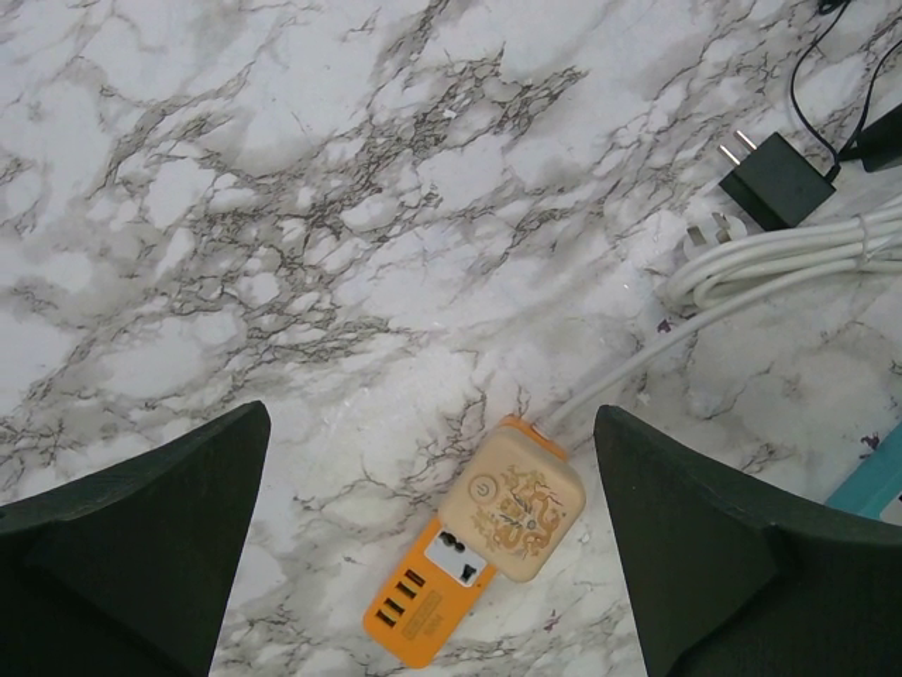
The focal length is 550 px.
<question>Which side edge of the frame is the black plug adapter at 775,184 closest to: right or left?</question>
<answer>Right.</answer>
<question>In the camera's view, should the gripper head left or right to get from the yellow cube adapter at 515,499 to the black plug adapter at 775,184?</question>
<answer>Right.</answer>
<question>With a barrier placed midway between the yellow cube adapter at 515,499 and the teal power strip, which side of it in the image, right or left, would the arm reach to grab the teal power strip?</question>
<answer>Right.</answer>
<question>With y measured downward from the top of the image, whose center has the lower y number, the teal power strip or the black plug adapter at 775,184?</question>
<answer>The black plug adapter.</answer>
